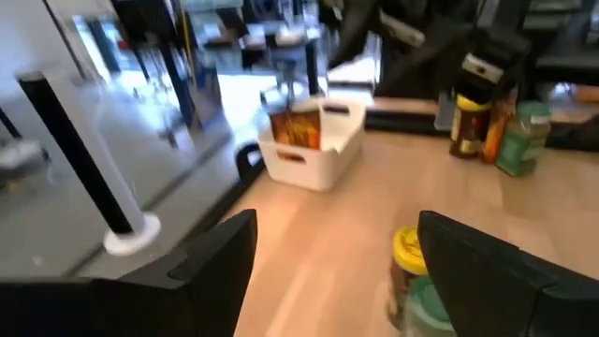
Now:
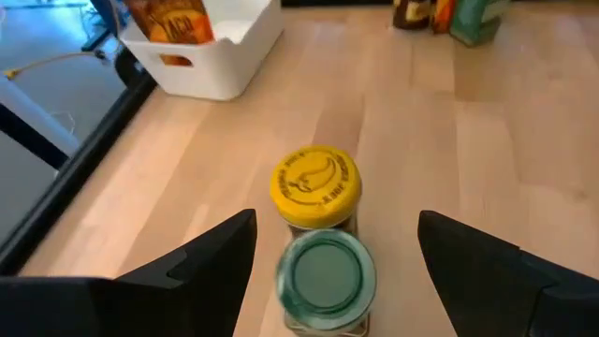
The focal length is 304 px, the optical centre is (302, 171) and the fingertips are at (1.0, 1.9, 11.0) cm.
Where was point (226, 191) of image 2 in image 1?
[323, 256]
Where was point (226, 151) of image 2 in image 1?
[321, 228]
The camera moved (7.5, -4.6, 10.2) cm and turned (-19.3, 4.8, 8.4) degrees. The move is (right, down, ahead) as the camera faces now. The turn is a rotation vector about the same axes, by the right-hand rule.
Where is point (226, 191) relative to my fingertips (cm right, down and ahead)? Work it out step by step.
Match in image 1: (323, 256)
Lens distortion: small
Corrected for the turn = (323, 256) rotated by (19.3, -4.8, -8.4) degrees = (301, 150)
Shift in x = 301 - 226 = 75 px
Pixels from centre = 301 - 302 = -1 px
Depth = (focal length * move right - pixels from centre * move ahead) / shift = (304 * 7.5 - (-1) * 10.2) / 75 = (2280 - (-10.2)) / 75 = 2290.2 / 75 = 30.5 cm
Right of the camera = (x - centre x) * depth / focal length = (226 - 302) * 30.5 / 304 = -7.6 cm
Down from the camera = (y - centre y) * depth / focal length = (191 - 171) * 30.5 / 304 = 2.0 cm
From the fingertips = (right, down, depth) - fingertips = (-7.6, 2.0, 30.5) - (1.0, 1.9, 11.0) = (-8.6, 0.1, 19.5) cm
Between the fingers? no
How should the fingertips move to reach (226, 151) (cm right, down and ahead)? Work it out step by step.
Match in image 1: (321, 228)
Lens distortion: small
Corrected for the turn = (321, 228) rotated by (19.3, -4.8, -8.4) degrees = (296, 123)
Shift in x = 296 - 226 = 70 px
Pixels from centre = 296 - 302 = -6 px
Depth = (focal length * move right - pixels from centre * move ahead) / shift = (304 * 7.5 - (-6) * 10.2) / 70 = (2280 - (-61.2)) / 70 = 2341.2 / 70 = 33.4 cm
Right of the camera = (x - centre x) * depth / focal length = (226 - 302) * 33.4 / 304 = -8.3 cm
Down from the camera = (y - centre y) * depth / focal length = (151 - 171) * 33.4 / 304 = -2.2 cm
From the fingertips = (right, down, depth) - fingertips = (-8.3, -2.2, 33.4) - (1.0, 1.9, 11.0) = (-9.3, -4.1, 22.4) cm
Between the fingers? no
